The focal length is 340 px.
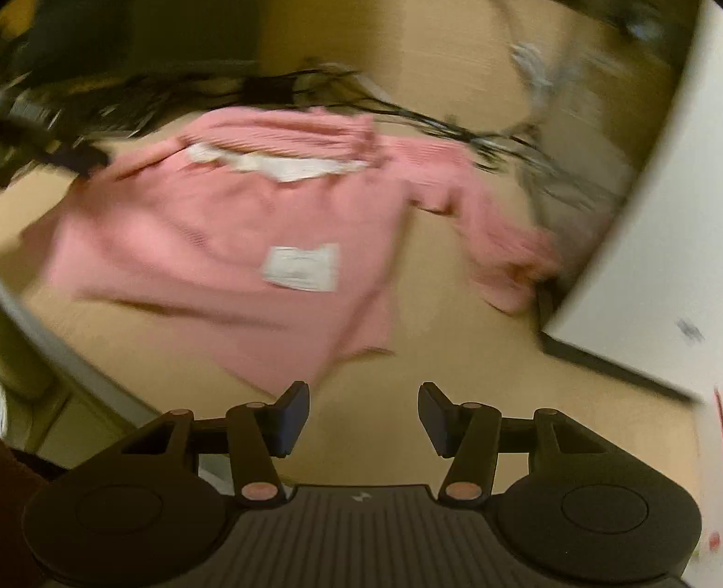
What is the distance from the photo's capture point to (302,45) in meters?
0.496

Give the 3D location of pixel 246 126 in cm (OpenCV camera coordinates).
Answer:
(-13.6, -19.8, 35.8)

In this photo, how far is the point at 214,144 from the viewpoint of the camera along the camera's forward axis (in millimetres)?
328

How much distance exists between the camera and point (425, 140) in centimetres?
37.6

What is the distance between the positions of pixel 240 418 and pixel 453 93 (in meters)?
0.593

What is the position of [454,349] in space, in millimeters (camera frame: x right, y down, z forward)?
(63, 37, 225)

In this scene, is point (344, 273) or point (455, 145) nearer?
point (344, 273)

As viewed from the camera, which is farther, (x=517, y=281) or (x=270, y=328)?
(x=517, y=281)

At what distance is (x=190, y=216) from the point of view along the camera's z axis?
27.8 centimetres

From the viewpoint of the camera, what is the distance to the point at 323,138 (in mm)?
347

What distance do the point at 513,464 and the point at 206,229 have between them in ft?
0.942

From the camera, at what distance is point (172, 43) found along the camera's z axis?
34.7cm

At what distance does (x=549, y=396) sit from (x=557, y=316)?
0.060m

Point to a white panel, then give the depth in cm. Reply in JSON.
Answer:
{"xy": [660, 248], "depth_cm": 15.5}

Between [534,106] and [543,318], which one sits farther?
[534,106]

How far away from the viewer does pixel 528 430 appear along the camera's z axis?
7.8 cm

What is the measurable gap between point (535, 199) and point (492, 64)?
0.266 metres

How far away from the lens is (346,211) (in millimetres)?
293
